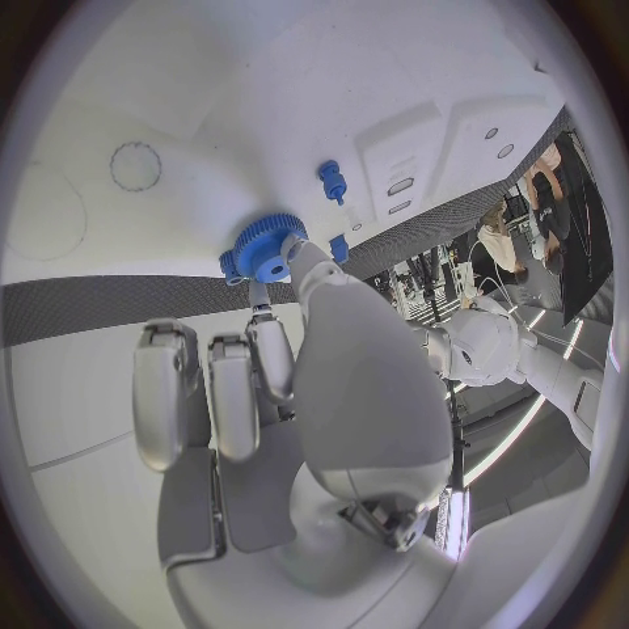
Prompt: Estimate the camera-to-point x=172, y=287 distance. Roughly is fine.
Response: 6 in

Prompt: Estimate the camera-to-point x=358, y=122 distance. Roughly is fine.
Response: 3 in

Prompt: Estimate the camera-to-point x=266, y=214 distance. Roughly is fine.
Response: 5 in

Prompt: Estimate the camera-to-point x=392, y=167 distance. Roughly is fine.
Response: 4 in

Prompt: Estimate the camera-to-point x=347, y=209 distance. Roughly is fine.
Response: 6 in

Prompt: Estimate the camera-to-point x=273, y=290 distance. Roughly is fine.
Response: 12 in

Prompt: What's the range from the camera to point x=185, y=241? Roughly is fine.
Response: 4 in

